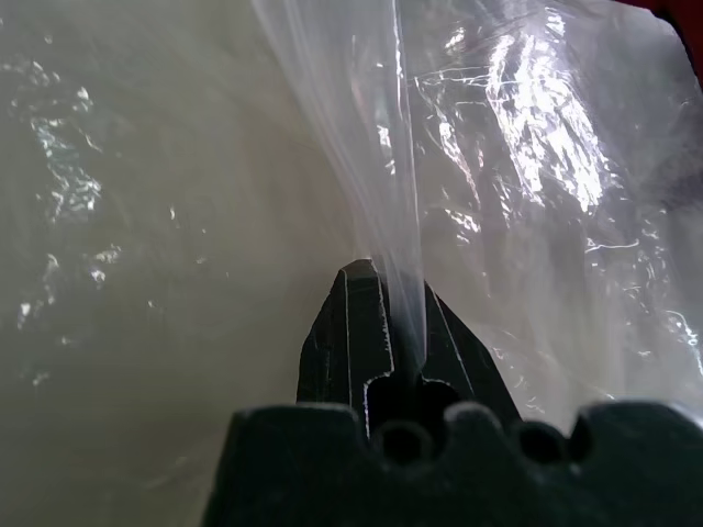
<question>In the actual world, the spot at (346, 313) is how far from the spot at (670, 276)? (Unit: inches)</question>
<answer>6.8 inches</answer>
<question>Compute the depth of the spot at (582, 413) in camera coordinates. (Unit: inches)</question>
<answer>2.5 inches</answer>
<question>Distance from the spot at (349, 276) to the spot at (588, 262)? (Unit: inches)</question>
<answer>4.9 inches</answer>
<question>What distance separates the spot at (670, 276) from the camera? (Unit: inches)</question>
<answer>7.1 inches</answer>
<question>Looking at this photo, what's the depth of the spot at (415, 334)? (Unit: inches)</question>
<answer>2.9 inches</answer>
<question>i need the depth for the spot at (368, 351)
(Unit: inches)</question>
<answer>2.7 inches</answer>
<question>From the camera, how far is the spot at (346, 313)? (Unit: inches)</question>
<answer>2.9 inches</answer>
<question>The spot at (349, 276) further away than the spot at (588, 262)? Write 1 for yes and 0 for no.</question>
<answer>0</answer>
